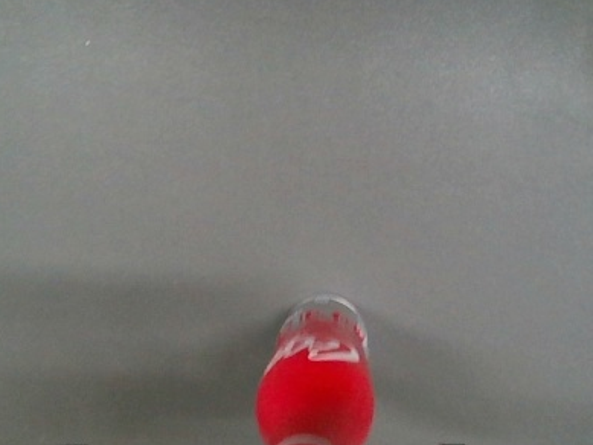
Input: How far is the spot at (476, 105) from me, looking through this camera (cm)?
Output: 34
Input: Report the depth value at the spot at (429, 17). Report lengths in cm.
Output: 33
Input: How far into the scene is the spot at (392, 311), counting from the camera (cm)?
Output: 35
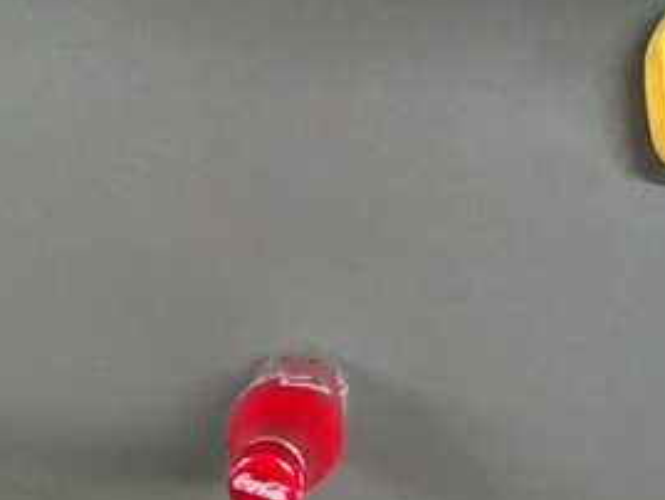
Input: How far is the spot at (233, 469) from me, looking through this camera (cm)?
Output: 34
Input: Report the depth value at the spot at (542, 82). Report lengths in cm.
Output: 51
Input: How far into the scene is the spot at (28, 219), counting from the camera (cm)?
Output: 52
